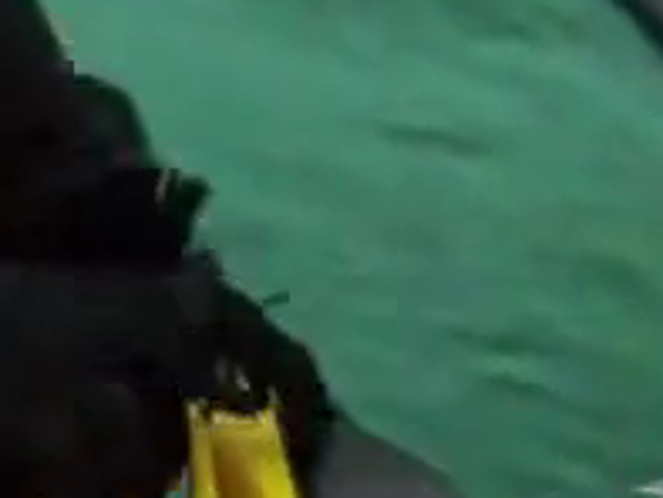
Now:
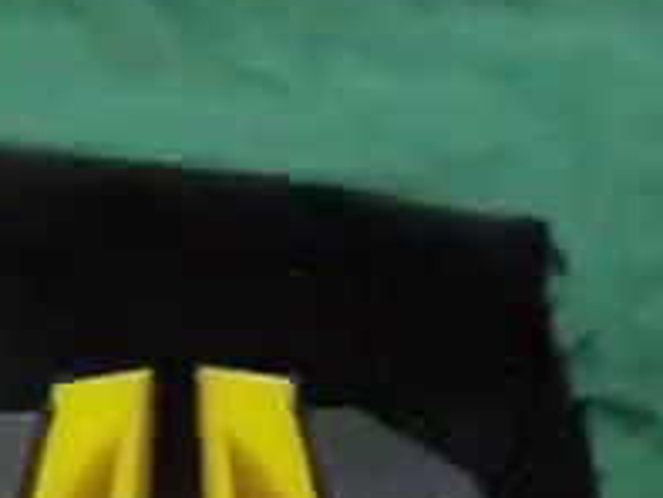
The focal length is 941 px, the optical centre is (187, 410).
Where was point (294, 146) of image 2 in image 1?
[388, 104]
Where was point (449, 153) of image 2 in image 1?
[481, 125]
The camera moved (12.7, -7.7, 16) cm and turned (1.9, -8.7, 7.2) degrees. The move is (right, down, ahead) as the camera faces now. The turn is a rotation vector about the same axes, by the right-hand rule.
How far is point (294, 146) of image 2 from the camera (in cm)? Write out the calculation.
In image 1: (388, 104)
Lens distortion: too large to triangulate
Depth by eye ≈ 32.3 cm
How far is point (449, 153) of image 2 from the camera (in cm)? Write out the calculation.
In image 1: (481, 125)
Lens distortion: too large to triangulate
Depth by eye ≈ 31.6 cm
